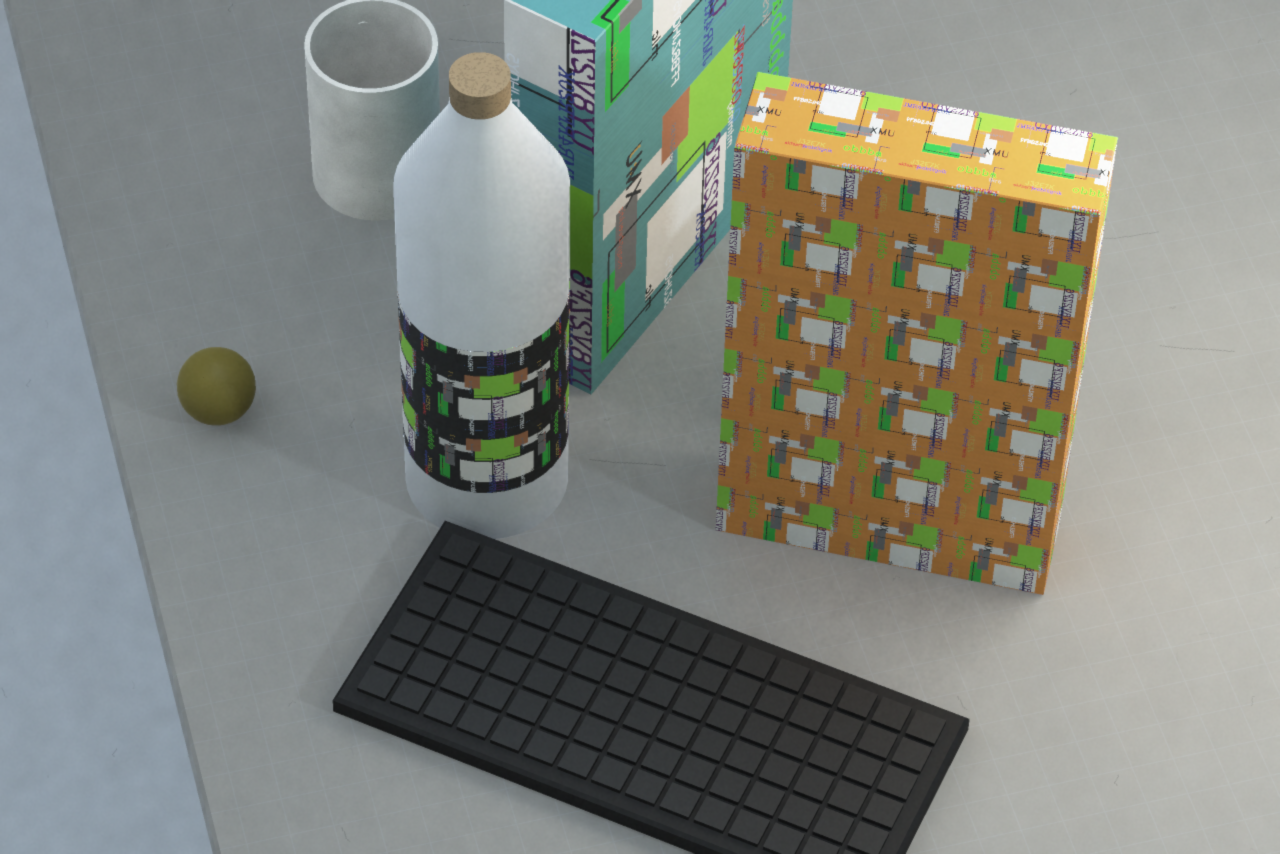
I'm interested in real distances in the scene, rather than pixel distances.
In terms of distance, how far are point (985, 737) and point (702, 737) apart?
14.8 cm

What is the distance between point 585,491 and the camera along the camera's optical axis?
7.588ft

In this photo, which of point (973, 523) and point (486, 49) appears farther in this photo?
point (486, 49)

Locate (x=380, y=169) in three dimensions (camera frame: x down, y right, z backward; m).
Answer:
(-0.144, -0.145, -2.402)

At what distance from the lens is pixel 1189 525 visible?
2305 mm

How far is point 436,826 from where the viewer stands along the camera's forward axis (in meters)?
2.175

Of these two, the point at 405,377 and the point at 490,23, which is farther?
the point at 490,23

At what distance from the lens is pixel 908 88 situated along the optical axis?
2506mm

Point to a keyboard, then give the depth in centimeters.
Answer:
(645, 709), 220.2 centimeters

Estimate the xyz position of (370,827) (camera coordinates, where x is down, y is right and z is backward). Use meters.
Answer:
(0.203, -0.136, -2.174)

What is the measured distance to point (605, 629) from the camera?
2.234 m

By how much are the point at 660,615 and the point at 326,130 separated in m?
0.356

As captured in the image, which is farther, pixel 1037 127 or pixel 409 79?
pixel 409 79

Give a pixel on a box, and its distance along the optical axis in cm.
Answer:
[906,328], 213.5 cm

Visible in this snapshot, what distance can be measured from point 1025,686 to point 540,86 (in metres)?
0.401

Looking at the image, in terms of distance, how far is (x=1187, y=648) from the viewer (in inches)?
88.71

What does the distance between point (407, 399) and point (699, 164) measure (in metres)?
0.226

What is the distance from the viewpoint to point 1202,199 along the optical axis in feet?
8.054

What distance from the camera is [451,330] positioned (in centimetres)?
216.2
